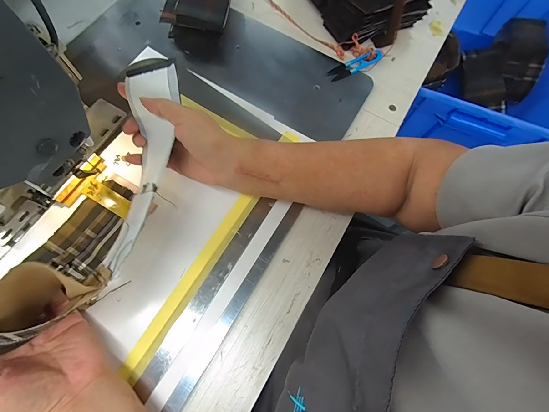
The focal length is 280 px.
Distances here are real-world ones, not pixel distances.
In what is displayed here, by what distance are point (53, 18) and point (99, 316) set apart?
46.4 cm

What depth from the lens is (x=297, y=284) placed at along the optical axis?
0.346 m

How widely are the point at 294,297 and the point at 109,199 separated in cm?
26.6

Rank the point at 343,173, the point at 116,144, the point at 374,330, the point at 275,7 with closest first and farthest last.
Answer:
the point at 374,330 < the point at 343,173 < the point at 116,144 < the point at 275,7

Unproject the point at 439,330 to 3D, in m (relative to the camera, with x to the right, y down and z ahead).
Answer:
(0.106, 0.080, 0.176)

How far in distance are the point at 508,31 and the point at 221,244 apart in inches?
35.01

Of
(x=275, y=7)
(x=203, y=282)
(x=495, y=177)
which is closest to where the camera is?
(x=495, y=177)

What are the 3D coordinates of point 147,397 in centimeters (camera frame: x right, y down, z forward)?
(-13.3, 19.9, 28.7)

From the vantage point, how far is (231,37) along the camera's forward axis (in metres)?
0.456

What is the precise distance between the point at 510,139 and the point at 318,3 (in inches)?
16.34

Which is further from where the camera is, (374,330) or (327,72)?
(327,72)

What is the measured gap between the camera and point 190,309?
0.321 metres

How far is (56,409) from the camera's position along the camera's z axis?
9.17 inches

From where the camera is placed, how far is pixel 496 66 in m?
0.650

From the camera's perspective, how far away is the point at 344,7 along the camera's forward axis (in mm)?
433

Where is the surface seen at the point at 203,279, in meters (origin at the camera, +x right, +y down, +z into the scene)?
(-0.086, 0.089, 0.332)

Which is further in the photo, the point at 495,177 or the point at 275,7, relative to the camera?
the point at 275,7

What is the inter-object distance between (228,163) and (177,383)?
0.244 m

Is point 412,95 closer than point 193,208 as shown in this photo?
No

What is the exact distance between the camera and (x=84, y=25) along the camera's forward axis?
447 millimetres

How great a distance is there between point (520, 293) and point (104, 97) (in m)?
0.494

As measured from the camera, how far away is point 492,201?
8.57 inches

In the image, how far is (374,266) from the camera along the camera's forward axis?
0.254m
